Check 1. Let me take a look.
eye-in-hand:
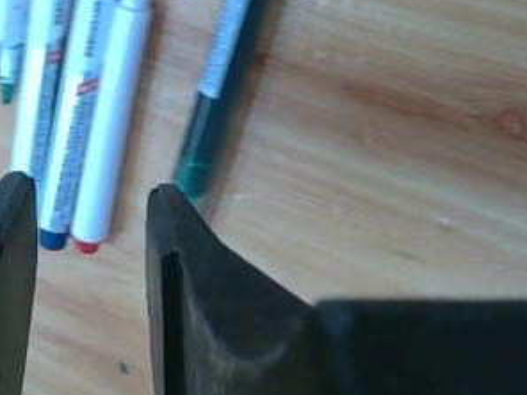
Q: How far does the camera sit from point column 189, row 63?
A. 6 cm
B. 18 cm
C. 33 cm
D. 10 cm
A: B
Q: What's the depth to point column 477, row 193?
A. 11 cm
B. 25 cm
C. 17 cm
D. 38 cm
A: C
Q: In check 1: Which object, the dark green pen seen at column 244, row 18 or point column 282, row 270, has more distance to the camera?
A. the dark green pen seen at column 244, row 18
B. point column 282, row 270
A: B
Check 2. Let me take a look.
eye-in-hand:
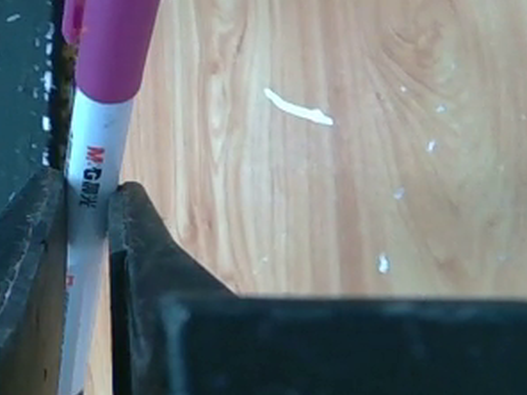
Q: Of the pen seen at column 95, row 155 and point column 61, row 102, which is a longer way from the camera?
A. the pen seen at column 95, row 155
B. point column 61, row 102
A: B
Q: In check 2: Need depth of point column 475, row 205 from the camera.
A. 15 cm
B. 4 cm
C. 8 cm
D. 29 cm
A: D
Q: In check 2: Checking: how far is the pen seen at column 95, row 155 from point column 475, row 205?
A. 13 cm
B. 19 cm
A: B
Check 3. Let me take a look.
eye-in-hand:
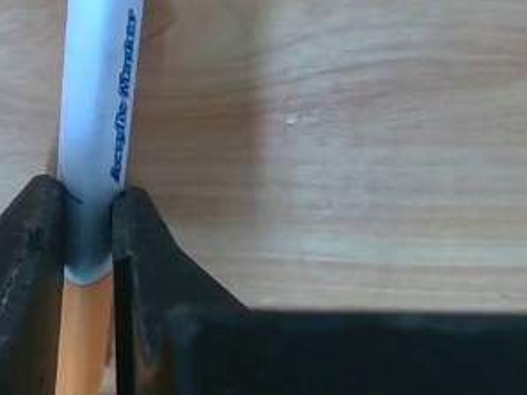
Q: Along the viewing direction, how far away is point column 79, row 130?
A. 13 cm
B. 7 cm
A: A
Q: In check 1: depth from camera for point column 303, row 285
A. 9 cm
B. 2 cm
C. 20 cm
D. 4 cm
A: C
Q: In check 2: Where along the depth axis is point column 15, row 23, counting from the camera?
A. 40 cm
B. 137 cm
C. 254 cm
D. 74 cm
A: A
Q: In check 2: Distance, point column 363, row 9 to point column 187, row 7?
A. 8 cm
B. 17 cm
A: A
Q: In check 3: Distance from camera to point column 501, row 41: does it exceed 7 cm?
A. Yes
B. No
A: A
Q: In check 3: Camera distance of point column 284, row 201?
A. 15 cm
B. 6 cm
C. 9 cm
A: A
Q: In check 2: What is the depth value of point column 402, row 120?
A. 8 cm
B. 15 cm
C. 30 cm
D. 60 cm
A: C
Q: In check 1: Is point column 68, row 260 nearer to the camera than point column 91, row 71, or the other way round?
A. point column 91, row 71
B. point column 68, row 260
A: A
